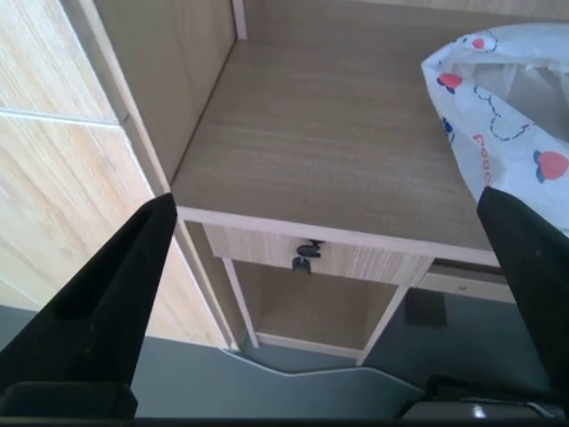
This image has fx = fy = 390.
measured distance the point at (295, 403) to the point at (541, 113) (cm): 83
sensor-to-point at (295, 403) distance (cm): 97
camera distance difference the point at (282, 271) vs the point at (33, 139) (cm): 64
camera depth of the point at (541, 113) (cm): 52
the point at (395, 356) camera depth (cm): 104
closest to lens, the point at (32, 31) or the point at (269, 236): point at (32, 31)
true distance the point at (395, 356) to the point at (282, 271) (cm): 38
